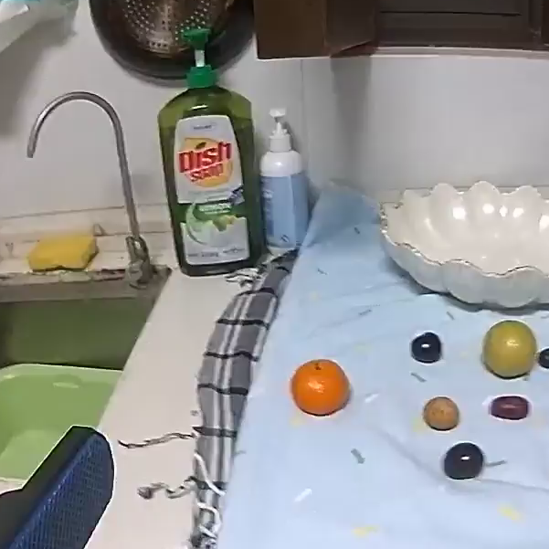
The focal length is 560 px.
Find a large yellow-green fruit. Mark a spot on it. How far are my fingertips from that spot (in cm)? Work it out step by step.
Where the fingertips would meet: at (343, 418), depth ~ 13.1 cm
Large yellow-green fruit: at (511, 349), depth ~ 45.5 cm
Forward = object depth - fingertip depth = 45.5 - 13.1 = 32.4 cm
Right of the fingertips ~ 14.0 cm
Down from the fingertips ~ 3.0 cm
Straight-line distance = sqrt(forward**2 + right**2 + down**2) = sqrt(32.4**2 + 14.0**2 + 3.0**2) = 35.4 cm
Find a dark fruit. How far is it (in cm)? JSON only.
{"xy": [465, 459], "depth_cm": 36.0}
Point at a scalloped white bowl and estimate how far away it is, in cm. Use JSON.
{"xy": [485, 246], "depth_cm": 70.8}
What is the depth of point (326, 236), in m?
0.732
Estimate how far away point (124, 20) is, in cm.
60.4
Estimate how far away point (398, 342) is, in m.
0.526
